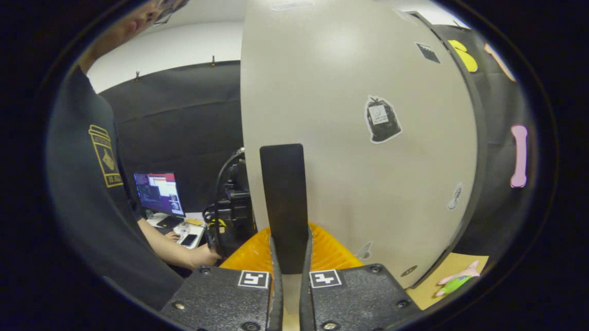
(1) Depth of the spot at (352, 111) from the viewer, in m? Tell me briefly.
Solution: In camera coordinates, the spot at (352, 111) has a depth of 0.136 metres.
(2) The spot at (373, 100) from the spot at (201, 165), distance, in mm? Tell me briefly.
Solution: As the crow flies, the spot at (373, 100) to the spot at (201, 165) is 1115 millimetres.
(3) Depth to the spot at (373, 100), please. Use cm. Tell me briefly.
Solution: Measured from the camera, the spot at (373, 100) is 12.8 centimetres away.
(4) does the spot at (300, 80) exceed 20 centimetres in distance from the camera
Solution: No
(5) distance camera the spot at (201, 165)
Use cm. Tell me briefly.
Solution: Along the camera's viewing axis, the spot at (201, 165) is 99.1 centimetres out.
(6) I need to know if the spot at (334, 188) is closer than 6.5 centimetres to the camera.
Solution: No
